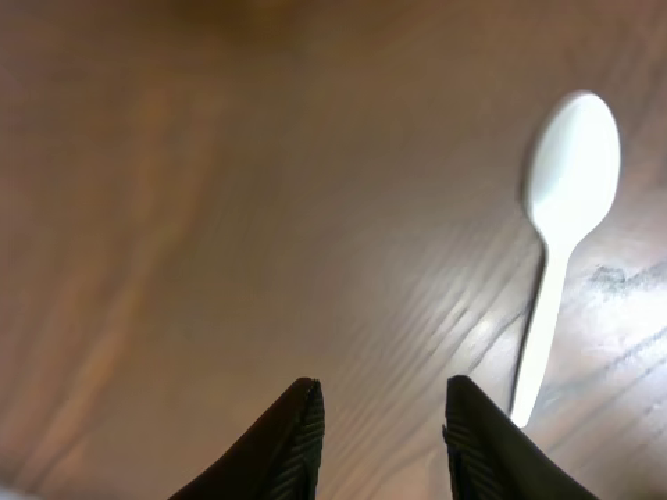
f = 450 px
### how far should the hand go to the side and up or down to be in front of the white spoon
right 8.3 cm / up 1.5 cm

### So how far away from us is the white spoon in this picture?
19.4 cm

